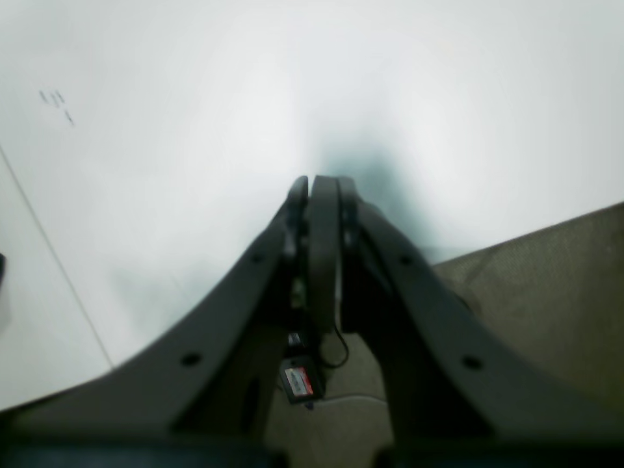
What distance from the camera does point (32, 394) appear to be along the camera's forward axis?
19.4 centimetres

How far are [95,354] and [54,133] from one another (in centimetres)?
10.6

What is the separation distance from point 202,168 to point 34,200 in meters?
0.083

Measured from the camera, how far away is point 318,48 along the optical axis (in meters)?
0.137

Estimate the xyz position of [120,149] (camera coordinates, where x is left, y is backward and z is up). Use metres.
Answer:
(0.082, -0.157, 0.036)

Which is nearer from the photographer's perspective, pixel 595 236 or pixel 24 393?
pixel 24 393

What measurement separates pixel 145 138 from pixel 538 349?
1022mm

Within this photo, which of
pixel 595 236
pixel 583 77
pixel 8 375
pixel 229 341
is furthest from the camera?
pixel 595 236

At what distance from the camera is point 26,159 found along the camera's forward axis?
0.164 metres

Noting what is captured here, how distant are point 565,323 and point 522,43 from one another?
960 millimetres

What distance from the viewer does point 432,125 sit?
5.37 inches

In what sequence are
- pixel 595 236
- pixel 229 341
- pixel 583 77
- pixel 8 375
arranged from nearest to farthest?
1. pixel 229 341
2. pixel 583 77
3. pixel 8 375
4. pixel 595 236

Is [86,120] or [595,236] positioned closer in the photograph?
[86,120]

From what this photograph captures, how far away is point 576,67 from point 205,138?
14.5 cm

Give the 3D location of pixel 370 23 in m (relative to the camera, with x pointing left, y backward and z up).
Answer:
(-0.022, -0.132, 0.079)

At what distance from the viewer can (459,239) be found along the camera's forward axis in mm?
143

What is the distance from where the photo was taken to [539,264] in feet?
2.741

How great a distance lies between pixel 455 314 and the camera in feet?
0.222

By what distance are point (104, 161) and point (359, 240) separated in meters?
0.127

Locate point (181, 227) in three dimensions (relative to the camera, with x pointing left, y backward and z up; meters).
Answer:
(0.057, -0.161, 0.003)

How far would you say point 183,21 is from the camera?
0.142 m

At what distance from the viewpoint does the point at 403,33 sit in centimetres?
13.2

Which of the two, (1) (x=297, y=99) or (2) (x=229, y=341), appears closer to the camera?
(2) (x=229, y=341)
